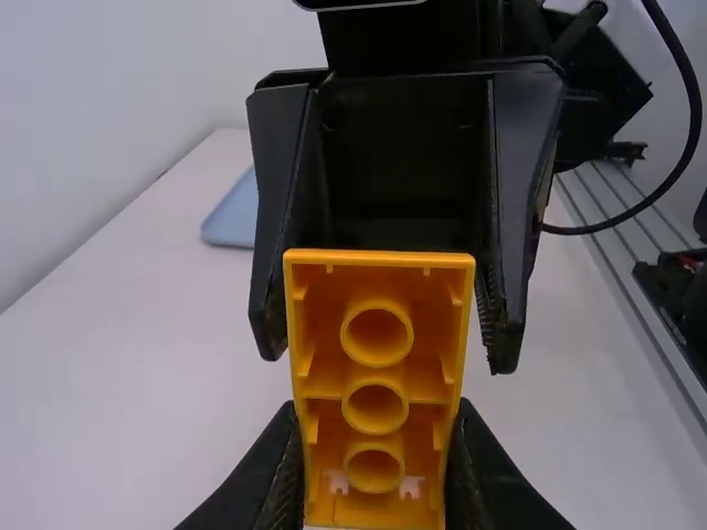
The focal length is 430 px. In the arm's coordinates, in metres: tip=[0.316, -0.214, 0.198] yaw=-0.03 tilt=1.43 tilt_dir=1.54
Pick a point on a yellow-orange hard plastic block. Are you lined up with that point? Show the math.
Yellow-orange hard plastic block: at (379, 319)
Spot straight below the gripper: (365, 425)
Gap right in the image ~ 0.004 m
Gap up in the image ~ 0.005 m
Image right, in the arm's axes = (cos(yaw), sin(yaw)) = (cos(-0.03), sin(-0.03)) = (1.000, -0.030)
Image up, in the arm's axes = (-sin(yaw), cos(yaw)) = (0.030, 1.000)
Move = gap right * image right + gap up * image up = 0.004 * (1.000, -0.030) + 0.005 * (0.030, 1.000) = (0.004, 0.005) m
Target = tip + move = (0.316, -0.214) + (0.004, 0.005) = (0.320, -0.209) m
Length of the move = sqrt(0.004**2 + 0.005**2) = 0.006 m
Lined up (within 0.02 m)? 0.006 < 0.02, so yes
